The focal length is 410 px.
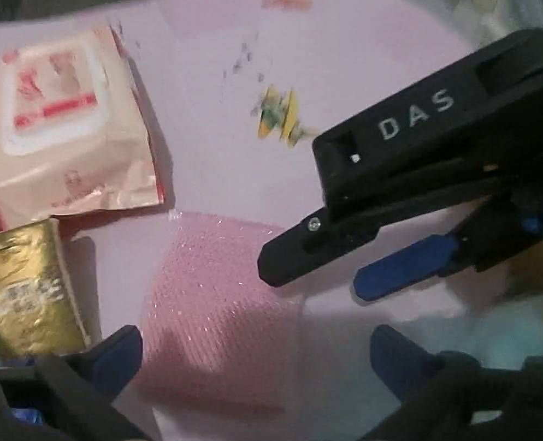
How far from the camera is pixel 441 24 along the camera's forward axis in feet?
1.38

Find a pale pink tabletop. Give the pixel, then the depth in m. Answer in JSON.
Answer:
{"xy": [307, 45], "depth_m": 0.347}

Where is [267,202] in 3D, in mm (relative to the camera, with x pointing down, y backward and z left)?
(-11, -250, 2)

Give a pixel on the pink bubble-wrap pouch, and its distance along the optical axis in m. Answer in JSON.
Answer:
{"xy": [222, 306], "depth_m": 0.202}

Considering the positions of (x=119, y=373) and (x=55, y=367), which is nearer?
(x=55, y=367)

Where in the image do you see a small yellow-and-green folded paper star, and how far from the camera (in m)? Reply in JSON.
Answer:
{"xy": [279, 115], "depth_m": 0.293}

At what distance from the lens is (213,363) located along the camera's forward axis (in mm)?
186

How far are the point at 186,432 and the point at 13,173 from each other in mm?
159

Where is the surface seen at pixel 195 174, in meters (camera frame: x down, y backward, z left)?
(-0.029, -0.256, 0.048)

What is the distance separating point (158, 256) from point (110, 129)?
7.7 centimetres

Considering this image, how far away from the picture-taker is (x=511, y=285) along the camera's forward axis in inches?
9.08

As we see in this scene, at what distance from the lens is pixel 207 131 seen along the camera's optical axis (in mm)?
277

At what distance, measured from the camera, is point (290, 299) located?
0.689ft

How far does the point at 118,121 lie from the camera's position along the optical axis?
216mm

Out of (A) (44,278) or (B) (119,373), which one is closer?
(B) (119,373)

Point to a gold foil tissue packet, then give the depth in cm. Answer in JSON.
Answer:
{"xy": [29, 289], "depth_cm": 16.2}

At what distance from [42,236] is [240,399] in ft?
0.41

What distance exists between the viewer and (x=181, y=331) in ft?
0.63

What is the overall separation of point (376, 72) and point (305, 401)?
0.910 ft

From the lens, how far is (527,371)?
0.08 m

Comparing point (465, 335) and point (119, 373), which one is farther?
point (465, 335)
